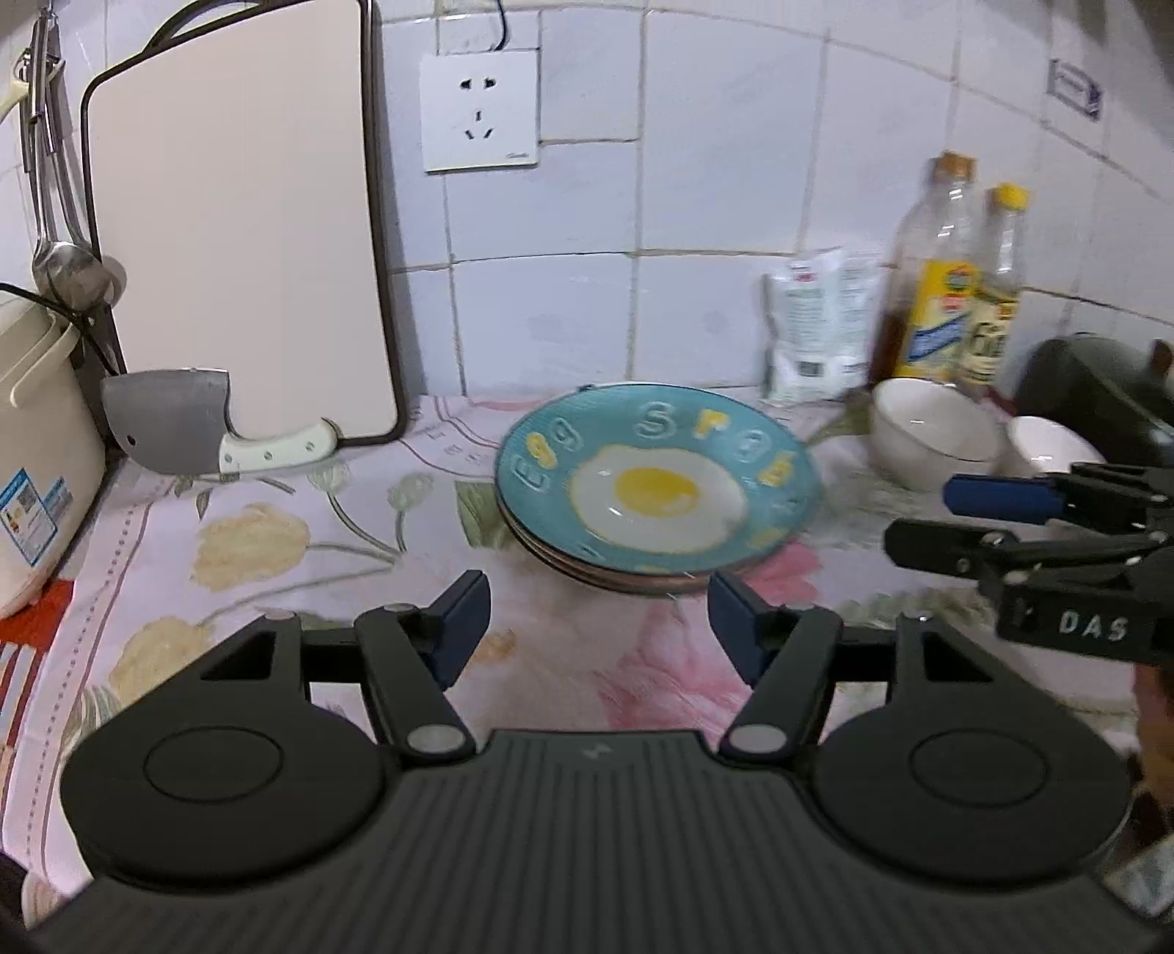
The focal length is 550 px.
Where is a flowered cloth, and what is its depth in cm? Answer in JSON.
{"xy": [185, 561], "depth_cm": 31.4}
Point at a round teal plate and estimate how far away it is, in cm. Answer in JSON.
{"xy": [633, 478], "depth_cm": 36.8}
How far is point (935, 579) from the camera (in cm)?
31.8
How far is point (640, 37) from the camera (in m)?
0.316
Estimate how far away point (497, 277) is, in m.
0.426
